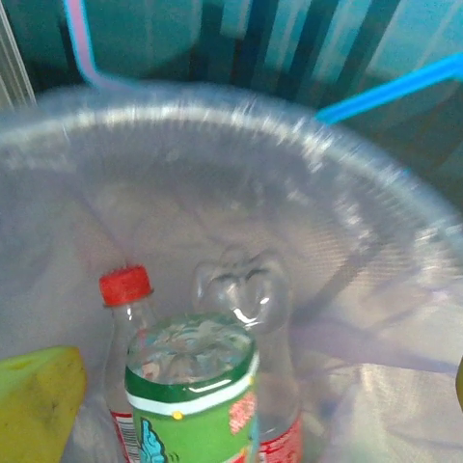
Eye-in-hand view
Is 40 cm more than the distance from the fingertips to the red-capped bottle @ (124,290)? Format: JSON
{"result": true}

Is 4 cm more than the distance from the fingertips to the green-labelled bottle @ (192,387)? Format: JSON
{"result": false}

